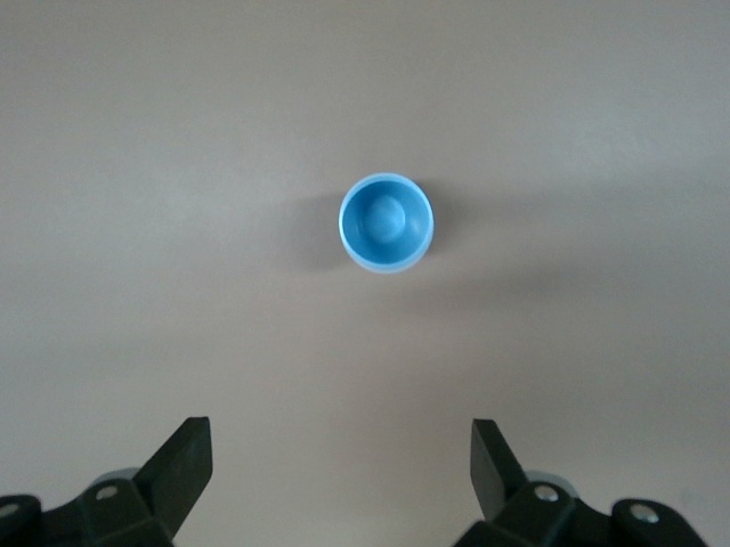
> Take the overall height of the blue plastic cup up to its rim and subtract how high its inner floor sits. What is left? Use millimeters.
95 millimetres
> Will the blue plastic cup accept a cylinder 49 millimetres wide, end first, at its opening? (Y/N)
Y
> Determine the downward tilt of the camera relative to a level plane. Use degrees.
81 degrees
